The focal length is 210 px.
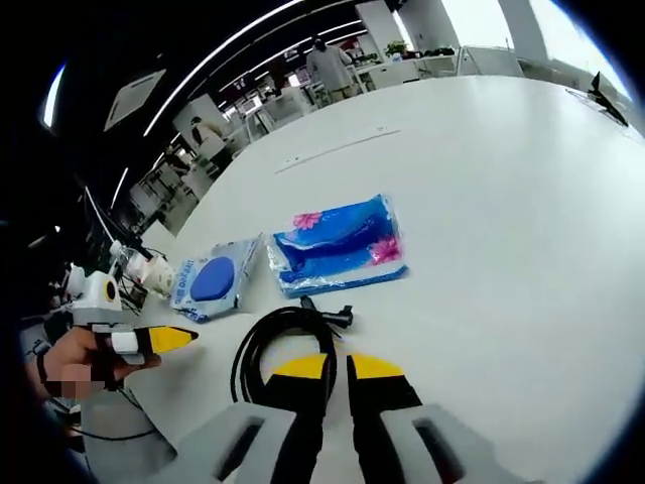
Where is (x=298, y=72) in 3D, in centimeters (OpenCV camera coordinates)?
(-49.8, -263.3, 223.7)

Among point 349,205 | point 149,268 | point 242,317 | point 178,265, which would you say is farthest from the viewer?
point 178,265

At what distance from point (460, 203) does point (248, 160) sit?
75.3 centimetres

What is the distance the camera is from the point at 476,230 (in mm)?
164

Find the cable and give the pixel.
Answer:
(274, 347)

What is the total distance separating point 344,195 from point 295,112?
2.476 metres

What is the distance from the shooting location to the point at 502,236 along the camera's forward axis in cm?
14.7

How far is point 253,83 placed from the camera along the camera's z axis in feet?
7.659

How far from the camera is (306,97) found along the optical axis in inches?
85.70

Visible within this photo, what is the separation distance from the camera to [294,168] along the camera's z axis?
428 mm

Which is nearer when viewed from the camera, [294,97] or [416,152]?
[416,152]

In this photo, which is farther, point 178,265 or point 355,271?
point 178,265

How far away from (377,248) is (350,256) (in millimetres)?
27

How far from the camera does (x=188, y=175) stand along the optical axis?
3151 mm

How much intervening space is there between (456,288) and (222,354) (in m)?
0.247

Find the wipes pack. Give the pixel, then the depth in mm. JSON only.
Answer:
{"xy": [210, 281], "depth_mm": 280}

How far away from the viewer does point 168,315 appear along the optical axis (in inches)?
12.34

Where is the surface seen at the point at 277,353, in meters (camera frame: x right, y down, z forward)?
(-0.051, 0.092, 0.176)

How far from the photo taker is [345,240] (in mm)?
203
